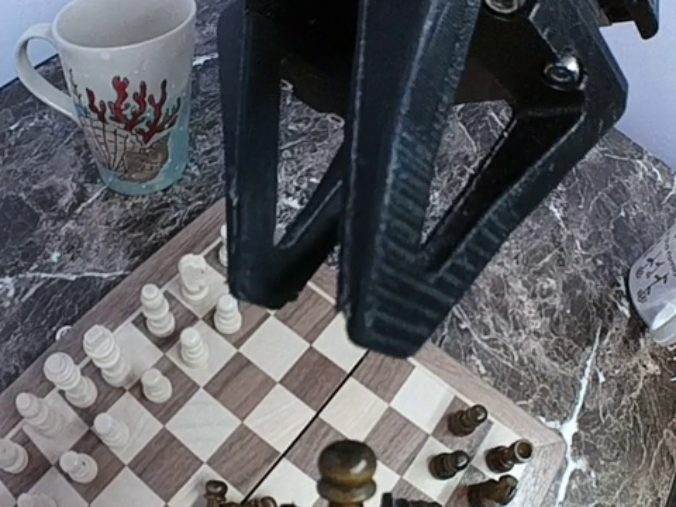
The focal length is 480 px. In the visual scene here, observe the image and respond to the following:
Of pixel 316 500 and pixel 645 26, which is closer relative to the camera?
pixel 645 26

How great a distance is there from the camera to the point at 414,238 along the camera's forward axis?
77 mm

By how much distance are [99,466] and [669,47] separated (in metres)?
0.727

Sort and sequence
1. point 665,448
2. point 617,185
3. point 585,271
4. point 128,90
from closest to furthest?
point 128,90
point 665,448
point 585,271
point 617,185

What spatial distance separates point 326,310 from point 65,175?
0.242 m

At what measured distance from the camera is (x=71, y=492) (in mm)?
206

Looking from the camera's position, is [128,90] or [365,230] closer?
[365,230]

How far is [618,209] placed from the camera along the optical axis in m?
0.447

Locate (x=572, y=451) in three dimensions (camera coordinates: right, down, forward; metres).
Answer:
(0.165, 0.138, 0.293)

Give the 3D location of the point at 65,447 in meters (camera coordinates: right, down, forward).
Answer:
(-0.147, 0.104, 0.218)

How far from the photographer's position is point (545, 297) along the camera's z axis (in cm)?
36.4

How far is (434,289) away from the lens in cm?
8.3

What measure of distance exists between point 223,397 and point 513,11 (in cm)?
23.5

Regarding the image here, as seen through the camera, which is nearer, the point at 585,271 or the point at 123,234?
the point at 123,234

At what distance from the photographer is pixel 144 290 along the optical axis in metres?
0.235

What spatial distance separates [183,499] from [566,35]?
25.0 cm

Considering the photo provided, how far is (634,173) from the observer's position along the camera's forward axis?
0.489 m

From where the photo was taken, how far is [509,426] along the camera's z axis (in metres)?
0.272

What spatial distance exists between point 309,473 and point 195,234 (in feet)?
0.550

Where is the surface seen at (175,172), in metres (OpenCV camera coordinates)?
(-0.124, -0.062, 0.352)

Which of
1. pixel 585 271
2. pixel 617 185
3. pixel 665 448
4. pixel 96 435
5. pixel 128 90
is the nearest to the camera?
pixel 96 435

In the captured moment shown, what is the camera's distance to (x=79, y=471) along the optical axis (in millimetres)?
202

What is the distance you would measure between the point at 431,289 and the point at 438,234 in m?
0.012
